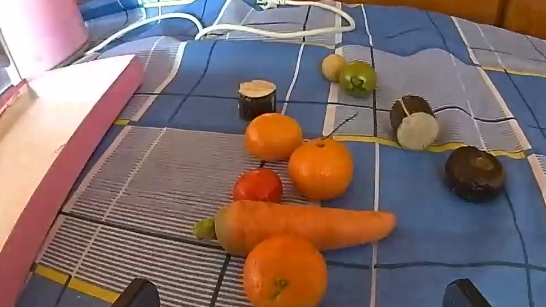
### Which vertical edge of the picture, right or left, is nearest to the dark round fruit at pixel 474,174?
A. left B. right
B

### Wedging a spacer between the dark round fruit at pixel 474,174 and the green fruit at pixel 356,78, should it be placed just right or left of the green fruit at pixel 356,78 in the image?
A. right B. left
A

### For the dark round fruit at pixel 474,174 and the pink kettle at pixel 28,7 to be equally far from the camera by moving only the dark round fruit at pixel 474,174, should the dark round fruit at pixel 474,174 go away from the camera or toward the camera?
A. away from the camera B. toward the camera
A

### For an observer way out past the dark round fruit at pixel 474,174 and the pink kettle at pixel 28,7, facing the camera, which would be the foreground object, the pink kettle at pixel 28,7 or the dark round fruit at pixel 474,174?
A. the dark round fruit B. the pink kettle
B

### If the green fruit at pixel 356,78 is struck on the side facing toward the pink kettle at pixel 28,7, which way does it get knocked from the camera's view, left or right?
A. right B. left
A

